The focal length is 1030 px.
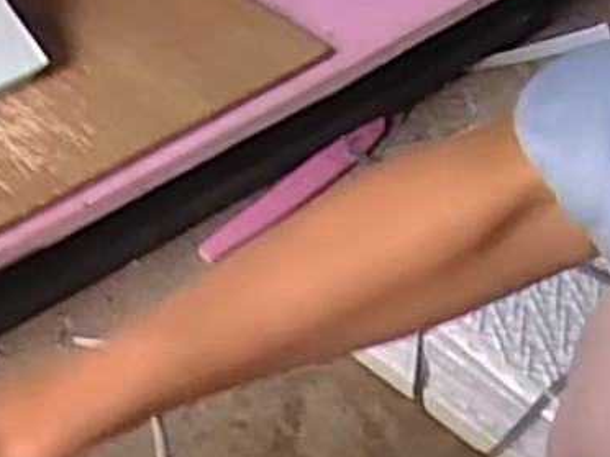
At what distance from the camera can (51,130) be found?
71.3 cm

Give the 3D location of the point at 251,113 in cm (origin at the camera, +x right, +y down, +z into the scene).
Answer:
(-3.9, -8.5, 75.8)

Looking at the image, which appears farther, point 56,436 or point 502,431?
point 502,431

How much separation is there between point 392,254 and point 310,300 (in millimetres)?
32

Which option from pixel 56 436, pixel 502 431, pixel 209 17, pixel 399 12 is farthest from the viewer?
pixel 399 12

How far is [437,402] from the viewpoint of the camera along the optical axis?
68.8 cm

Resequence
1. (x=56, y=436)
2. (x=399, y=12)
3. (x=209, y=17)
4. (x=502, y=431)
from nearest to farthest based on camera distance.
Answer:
(x=56, y=436) < (x=502, y=431) < (x=209, y=17) < (x=399, y=12)

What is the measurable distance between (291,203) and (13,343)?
0.796 ft

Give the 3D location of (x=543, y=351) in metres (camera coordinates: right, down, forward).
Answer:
(0.140, 0.072, 0.608)

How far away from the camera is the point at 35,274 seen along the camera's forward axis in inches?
27.83

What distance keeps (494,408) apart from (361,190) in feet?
1.09

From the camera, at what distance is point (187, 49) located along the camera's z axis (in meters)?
0.81

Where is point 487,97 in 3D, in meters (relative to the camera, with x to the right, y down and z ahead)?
(0.172, -0.123, 0.964)

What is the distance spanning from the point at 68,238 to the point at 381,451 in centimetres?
24.9

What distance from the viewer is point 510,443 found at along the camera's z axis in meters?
0.65

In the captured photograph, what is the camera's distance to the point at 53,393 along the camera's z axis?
34.2cm

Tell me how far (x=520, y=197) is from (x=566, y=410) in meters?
0.09

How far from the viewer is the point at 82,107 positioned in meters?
0.73

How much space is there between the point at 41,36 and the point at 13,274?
0.18 meters

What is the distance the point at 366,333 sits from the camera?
1.216ft

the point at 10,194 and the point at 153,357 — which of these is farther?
the point at 10,194

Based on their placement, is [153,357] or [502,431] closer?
[153,357]

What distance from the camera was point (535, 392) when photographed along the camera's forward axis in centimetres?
60.0
